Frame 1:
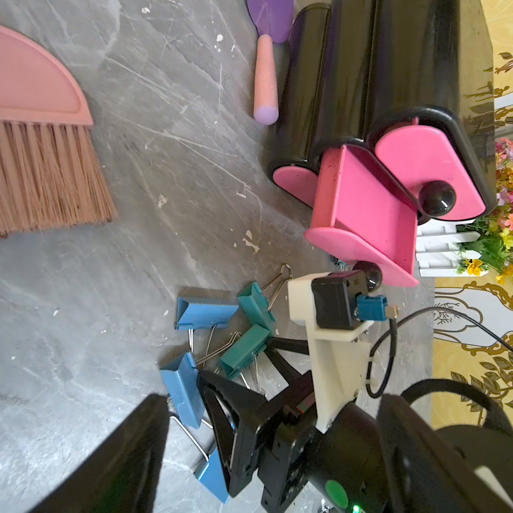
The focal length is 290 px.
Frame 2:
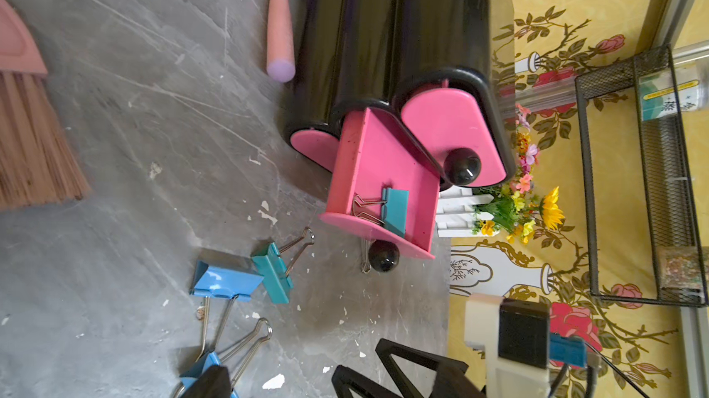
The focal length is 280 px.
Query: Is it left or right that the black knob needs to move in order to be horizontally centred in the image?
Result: left
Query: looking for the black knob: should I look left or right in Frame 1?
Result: right
